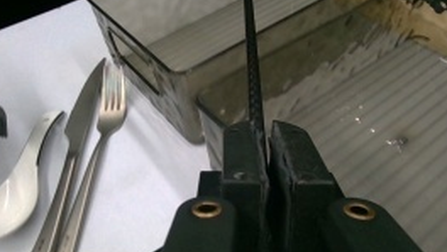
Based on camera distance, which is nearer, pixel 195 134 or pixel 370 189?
pixel 370 189

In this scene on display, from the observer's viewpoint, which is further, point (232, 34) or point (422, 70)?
point (232, 34)

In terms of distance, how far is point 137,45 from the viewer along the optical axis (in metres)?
0.266

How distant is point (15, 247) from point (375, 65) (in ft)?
1.070

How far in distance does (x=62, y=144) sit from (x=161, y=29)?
161mm

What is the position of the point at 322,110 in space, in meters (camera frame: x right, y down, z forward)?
(0.082, -0.013, 0.306)

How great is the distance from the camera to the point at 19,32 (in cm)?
43.6

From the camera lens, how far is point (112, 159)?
29.5 centimetres

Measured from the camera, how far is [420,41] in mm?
353

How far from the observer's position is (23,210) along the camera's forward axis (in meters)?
0.256

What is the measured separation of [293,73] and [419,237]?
13.8cm

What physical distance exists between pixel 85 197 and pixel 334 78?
0.731 ft

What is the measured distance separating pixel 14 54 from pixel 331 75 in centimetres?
33.9

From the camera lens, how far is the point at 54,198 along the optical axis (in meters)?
0.271

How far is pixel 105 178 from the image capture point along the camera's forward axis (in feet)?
0.931

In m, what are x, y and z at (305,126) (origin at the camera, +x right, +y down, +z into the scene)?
(0.066, 0.000, 0.297)

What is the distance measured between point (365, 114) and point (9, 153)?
29.8 cm

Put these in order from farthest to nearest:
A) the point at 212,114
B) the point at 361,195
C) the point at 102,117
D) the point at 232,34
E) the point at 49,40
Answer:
1. the point at 49,40
2. the point at 232,34
3. the point at 102,117
4. the point at 361,195
5. the point at 212,114

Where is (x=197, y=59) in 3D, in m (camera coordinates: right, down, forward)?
(-0.026, -0.066, 0.367)

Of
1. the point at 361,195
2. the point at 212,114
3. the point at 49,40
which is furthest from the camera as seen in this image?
the point at 49,40

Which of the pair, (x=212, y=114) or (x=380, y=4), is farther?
(x=380, y=4)

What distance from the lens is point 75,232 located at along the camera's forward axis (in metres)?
0.250

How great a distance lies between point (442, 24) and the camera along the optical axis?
1.091 feet
